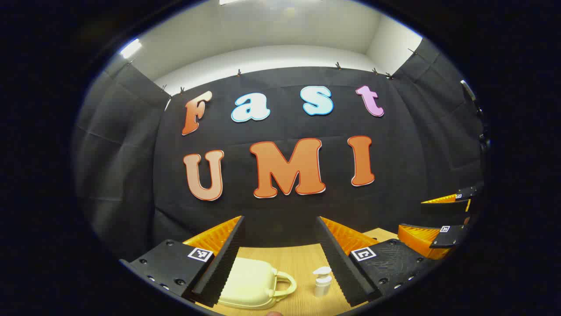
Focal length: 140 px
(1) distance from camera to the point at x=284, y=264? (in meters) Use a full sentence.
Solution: The depth of the point at x=284, y=264 is 0.370 meters.
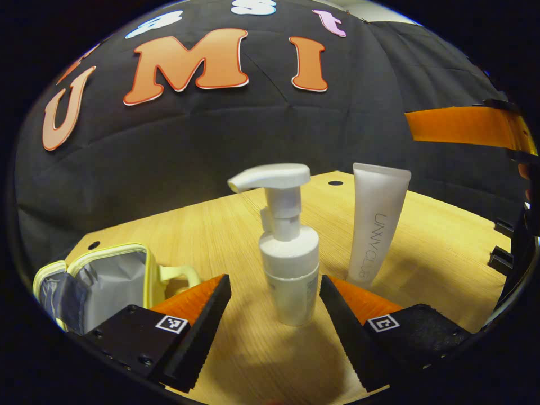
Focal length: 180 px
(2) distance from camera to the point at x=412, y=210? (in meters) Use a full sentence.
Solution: The depth of the point at x=412, y=210 is 0.361 meters.
